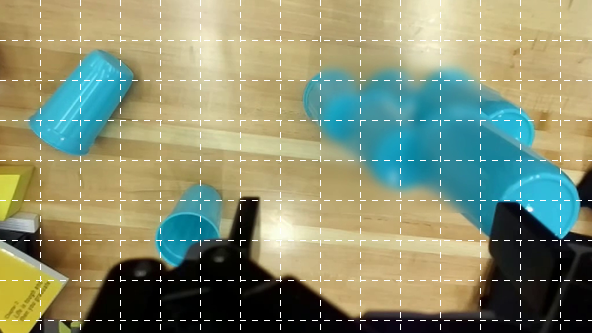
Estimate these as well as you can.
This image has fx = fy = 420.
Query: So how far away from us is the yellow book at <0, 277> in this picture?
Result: roughly 22.3 in
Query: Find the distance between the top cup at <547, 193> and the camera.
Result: roughly 9.2 in
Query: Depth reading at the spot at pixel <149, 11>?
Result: roughly 20.6 in
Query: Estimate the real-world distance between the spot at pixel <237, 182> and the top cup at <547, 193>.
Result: roughly 16.6 in
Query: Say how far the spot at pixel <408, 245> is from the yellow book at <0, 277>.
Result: roughly 22.3 in
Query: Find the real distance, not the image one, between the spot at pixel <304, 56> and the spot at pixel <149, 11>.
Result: roughly 7.8 in
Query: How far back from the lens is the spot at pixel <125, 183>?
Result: roughly 23.2 in
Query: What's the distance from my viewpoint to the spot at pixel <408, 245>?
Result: roughly 25.1 in
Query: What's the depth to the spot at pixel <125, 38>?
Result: roughly 20.9 in
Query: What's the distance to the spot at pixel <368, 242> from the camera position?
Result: roughly 25.0 in
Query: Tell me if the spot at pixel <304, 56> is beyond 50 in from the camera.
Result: no
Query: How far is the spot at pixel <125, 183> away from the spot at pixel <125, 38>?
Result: roughly 7.6 in
